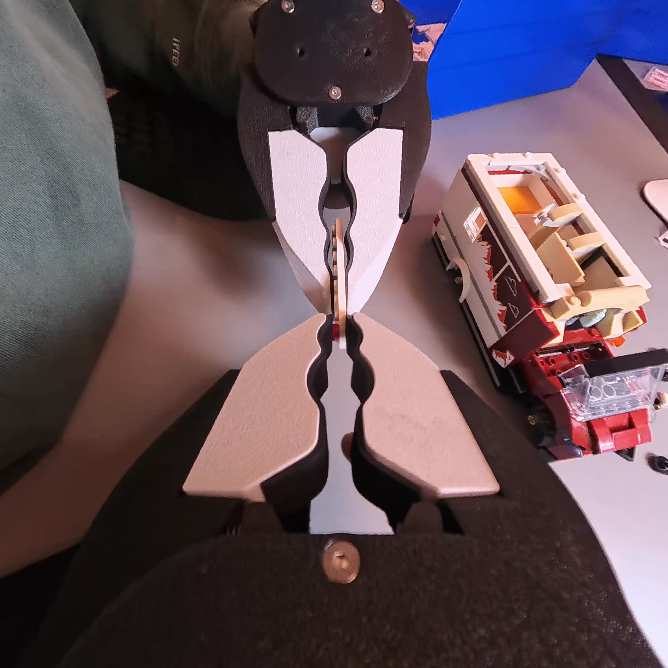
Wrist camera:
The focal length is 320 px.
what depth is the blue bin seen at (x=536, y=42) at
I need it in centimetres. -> Depth: 31.5cm.
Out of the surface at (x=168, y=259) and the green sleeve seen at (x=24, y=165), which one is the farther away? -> The more distant is the surface at (x=168, y=259).
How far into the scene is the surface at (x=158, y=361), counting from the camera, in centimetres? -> 19.2cm or so.
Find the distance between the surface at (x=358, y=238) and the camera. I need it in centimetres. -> I'd estimate 15.3cm.
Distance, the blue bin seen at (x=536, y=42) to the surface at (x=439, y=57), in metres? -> It comes to 0.126m.
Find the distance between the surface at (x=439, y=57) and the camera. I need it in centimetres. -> It's roughly 27.8cm from the lens.
